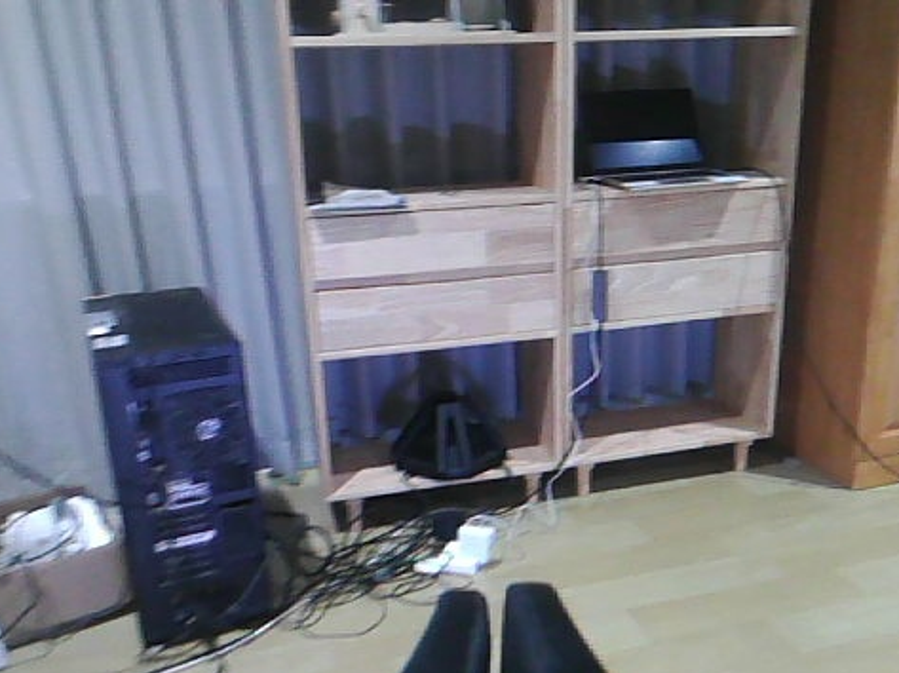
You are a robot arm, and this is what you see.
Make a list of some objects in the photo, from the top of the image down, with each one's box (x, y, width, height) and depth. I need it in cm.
- wooden cabinet: [277, 0, 535, 517]; 209.1 cm
- black laptop: [580, 87, 159, 103]; 230.7 cm
- black computer tower: [84, 287, 188, 359]; 164.9 cm
- black bag: [392, 392, 115, 89]; 223.4 cm
- white power adapter: [414, 521, 82, 55]; 208.5 cm

